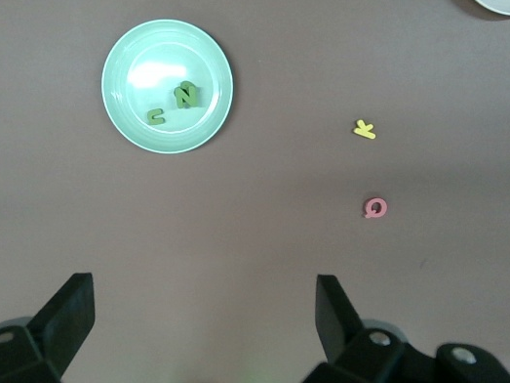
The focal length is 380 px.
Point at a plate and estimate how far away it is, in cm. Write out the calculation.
Position in the image: (168, 85)
Edge pixels: (167, 20), (167, 152)
Span in pixels = 152 - 20 = 132 px
True span ≈ 19.8 cm
Depth = focal length * true span / span in pixels = 380 * 19.8 / 132 = 57.0 cm
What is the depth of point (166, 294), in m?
0.653
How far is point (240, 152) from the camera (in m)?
0.605
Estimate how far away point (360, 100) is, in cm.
58.3
